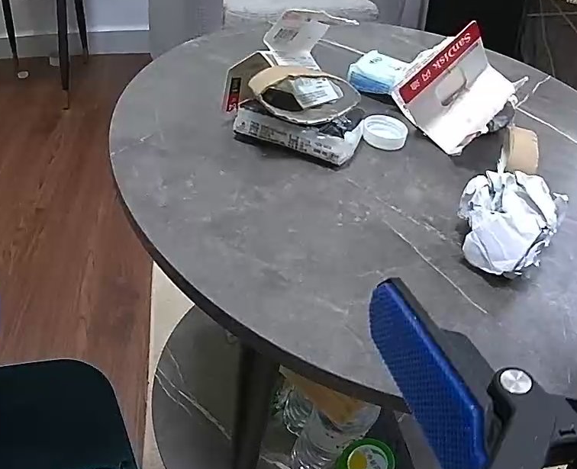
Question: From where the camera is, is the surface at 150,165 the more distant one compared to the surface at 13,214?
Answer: no

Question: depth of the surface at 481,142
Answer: roughly 329 millimeters

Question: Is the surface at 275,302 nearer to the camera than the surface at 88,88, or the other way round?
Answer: the surface at 275,302

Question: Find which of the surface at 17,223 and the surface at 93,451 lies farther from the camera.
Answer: the surface at 17,223

